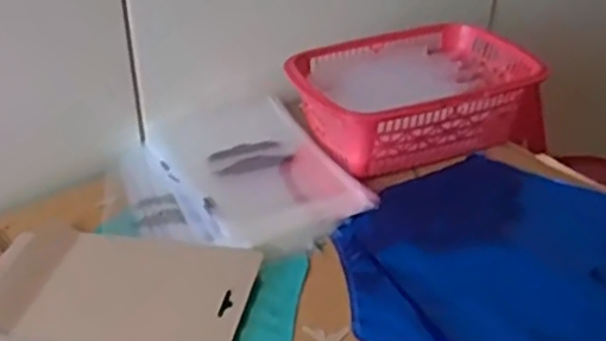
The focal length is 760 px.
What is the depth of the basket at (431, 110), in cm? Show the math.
Opposite edges: (300, 107), (546, 71)
Physical span ≈ 23.3 cm
Span in the image = √((546 − 300)² + (107 − 71)²) = 249 px
Depth = focal length × physical span ÷ span in the image = 760 × 23.3 ÷ 249 = 71.1 cm
